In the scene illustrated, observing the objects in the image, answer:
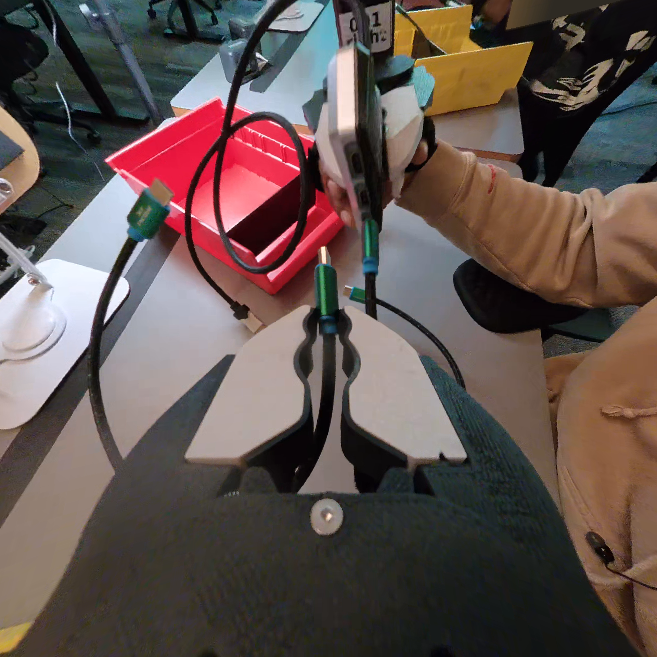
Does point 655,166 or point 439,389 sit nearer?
point 439,389

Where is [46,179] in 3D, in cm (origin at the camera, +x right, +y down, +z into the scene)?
(-162.4, -85.7, 158.9)

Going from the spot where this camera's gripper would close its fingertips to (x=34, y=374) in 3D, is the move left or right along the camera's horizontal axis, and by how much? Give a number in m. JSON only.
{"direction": "left", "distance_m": 0.370}

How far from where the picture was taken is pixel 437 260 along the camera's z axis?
43.5 cm

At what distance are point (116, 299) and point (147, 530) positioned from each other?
0.449 m

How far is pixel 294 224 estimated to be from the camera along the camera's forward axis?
1.391ft

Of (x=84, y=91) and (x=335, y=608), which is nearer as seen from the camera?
(x=335, y=608)

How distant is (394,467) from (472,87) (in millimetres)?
767

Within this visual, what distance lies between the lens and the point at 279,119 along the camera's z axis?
0.231 m

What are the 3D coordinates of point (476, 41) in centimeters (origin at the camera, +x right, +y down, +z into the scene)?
(37.3, -72.3, 69.4)

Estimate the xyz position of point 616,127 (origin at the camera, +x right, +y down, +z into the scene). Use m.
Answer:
(1.919, -1.340, 1.837)

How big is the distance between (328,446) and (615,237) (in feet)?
1.275

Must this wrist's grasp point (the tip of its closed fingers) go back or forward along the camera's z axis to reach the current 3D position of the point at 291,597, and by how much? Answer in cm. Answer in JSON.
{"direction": "back", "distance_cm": 10.3}

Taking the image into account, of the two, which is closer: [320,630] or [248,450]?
[320,630]

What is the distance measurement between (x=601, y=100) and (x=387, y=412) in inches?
41.82

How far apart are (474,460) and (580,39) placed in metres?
1.007

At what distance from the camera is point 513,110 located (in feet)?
1.974

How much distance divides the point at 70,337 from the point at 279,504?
46.5 centimetres

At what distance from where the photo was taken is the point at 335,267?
0.429 metres

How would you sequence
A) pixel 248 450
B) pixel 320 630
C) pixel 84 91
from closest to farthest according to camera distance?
pixel 320 630 → pixel 248 450 → pixel 84 91

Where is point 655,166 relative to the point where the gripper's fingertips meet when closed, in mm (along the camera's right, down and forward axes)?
(741, -357, 481)

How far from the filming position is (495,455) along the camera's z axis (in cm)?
6.4

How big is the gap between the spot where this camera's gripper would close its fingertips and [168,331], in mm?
323

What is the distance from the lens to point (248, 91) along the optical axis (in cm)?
64.0

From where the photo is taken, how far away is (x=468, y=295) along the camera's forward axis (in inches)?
15.30

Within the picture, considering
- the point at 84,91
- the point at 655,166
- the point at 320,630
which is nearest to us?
the point at 320,630

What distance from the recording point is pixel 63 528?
280 mm
